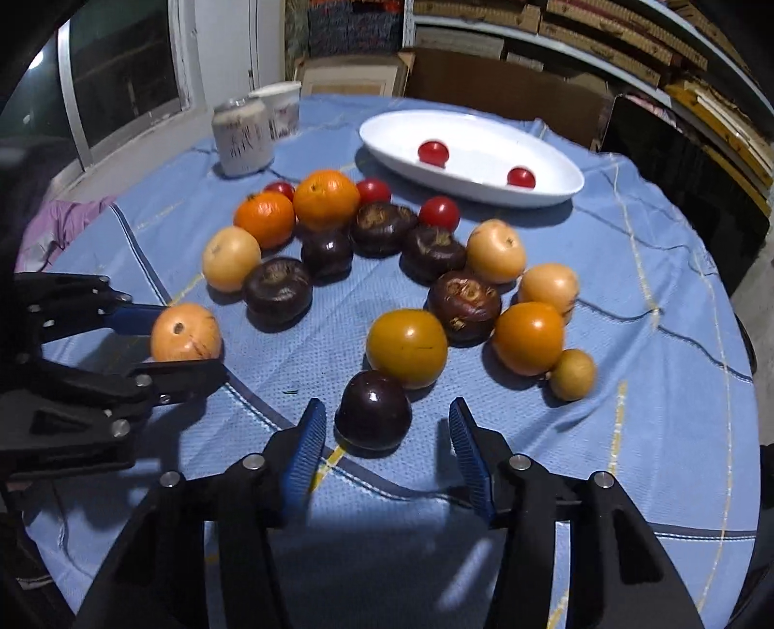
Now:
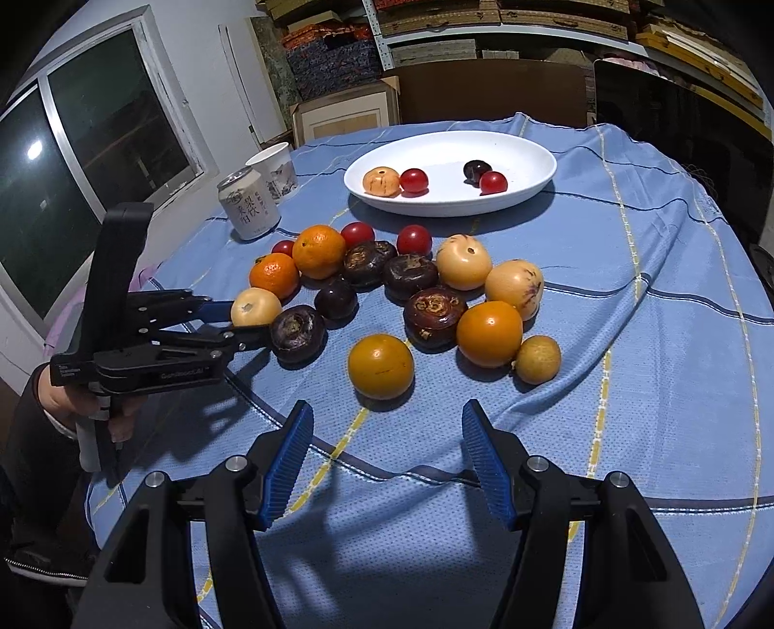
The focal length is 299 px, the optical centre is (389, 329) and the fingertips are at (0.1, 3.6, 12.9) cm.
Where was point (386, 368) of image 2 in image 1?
[418, 355]
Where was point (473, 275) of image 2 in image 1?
[509, 268]
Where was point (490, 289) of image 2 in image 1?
[531, 288]
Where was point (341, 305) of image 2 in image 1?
[336, 266]
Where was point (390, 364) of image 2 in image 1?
[423, 350]
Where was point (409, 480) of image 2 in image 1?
[438, 503]
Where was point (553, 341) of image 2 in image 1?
[589, 358]
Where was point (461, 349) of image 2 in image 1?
[497, 349]
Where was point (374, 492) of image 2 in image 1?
[388, 512]
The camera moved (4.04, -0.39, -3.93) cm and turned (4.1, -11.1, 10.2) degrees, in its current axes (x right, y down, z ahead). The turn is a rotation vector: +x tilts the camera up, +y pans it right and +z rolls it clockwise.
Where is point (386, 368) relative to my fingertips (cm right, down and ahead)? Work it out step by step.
Match in image 1: (418, 355)
Lens distortion: small
Corrected for the turn = (418, 355) rotated by (-4.1, 11.1, -10.2) degrees = (485, 367)
Parallax in x = 485 - 386 = 99 px
Pixels from centre = 485 - 389 = 96 px
Depth = (focal length * move right - pixels from centre * move ahead) / parallax = (299 * 4.04 - 96 * (-3.93)) / 99 = (1207.96 - (-377.28)) / 99 = 1585.24 / 99 = 16.0 cm
Right of the camera = (x - centre x) * depth / focal length = (386 - 389) * 16.0 / 299 = -0.2 cm
Down from the camera = (y - centre y) * depth / focal length = (368 - 329) * 16.0 / 299 = 2.1 cm
Offset = (right, down, depth) - fingertips = (-0.2, 2.1, 16.0) - (0.1, 3.6, 12.9) = (-0.3, -1.5, 3.1) cm
Would closing now pinch that exact spot? no
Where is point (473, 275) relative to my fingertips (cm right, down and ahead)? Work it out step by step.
Match in image 1: (509, 268)
Lens distortion: small
Corrected for the turn = (509, 268) rotated by (-4.1, 11.1, -10.2) degrees = (568, 258)
Parallax in x = 568 - 473 = 95 px
Pixels from centre = 568 - 389 = 179 px
Depth = (focal length * move right - pixels from centre * move ahead) / parallax = (299 * 4.04 - 179 * (-3.93)) / 95 = (1207.96 - (-703.47)) / 95 = 1911.43 / 95 = 20.1 cm
Right of the camera: about 5.9 cm
Down from the camera: about -3.8 cm
Offset = (right, down, depth) - fingertips = (5.9, -3.8, 20.1) - (0.1, 3.6, 12.9) = (5.8, -7.4, 7.2) cm
Would closing now pinch that exact spot? no
